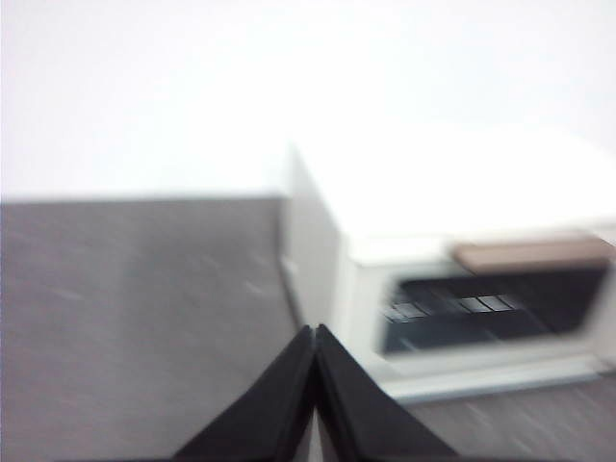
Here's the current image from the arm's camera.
range to the surface at (47,96): 62.7 centimeters
the surface at (414,97) range from camera: 75.0 centimeters
the surface at (460,339) observed depth: 40.2 centimeters
the surface at (164,174)/the surface at (86,52) farther from lens: the surface at (164,174)
closest to lens, the surface at (545,311) or the surface at (111,231): the surface at (545,311)
the surface at (86,52) ↔ the surface at (164,174) distance: 20.8 centimeters
